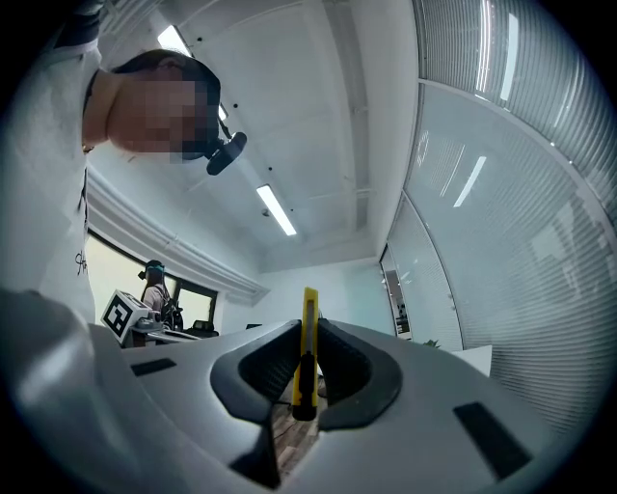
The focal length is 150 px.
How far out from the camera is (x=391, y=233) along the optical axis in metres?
2.122

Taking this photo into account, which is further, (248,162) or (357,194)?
(357,194)

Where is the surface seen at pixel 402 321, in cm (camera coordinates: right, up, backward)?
(192.2, -148.8, -253.7)

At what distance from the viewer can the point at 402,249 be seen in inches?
71.05

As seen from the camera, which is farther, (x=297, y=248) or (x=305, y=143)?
(x=297, y=248)

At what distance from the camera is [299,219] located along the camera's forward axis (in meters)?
3.462

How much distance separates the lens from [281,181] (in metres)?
2.524

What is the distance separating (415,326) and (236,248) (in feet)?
12.099

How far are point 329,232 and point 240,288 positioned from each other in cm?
269.3

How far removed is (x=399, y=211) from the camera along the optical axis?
170.2 cm

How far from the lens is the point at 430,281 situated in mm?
1189

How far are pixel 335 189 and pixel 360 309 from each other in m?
2.481

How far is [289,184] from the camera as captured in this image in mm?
2598

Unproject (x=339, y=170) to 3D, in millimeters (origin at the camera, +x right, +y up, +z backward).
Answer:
(547, 1416, -2397)

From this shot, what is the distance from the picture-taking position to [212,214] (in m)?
2.613

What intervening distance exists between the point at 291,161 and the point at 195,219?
6.500 ft

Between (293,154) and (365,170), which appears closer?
(293,154)

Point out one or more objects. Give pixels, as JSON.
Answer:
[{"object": "yellow utility knife", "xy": [308, 348]}]
